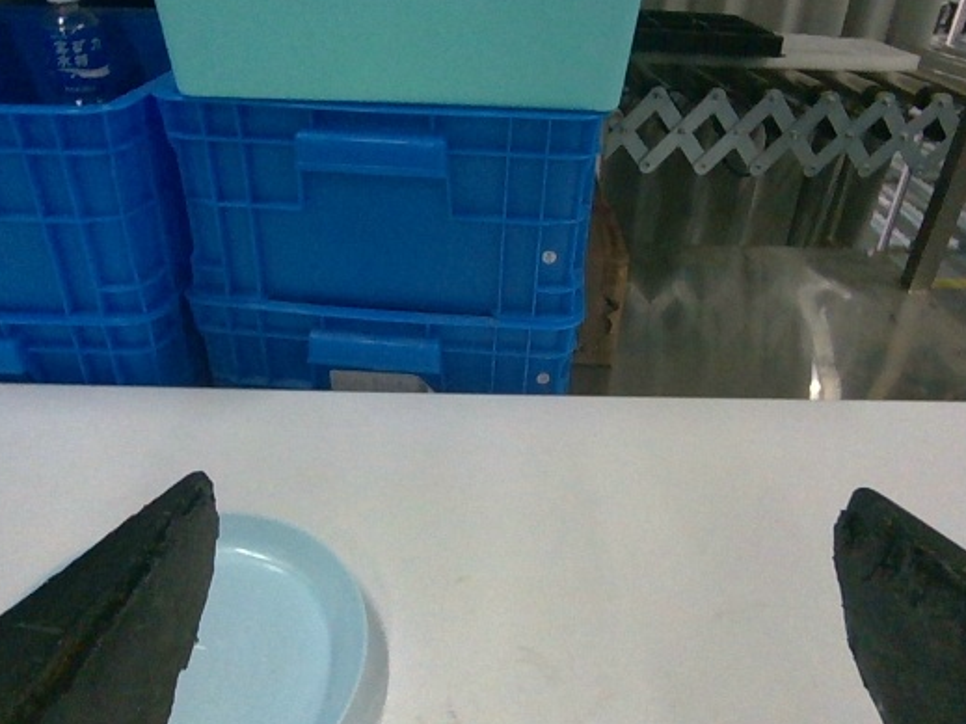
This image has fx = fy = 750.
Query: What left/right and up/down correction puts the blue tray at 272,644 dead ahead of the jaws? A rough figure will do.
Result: Left: 4 in / down: 10 in.
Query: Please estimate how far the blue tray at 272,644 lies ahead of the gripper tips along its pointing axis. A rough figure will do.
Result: 7 in.
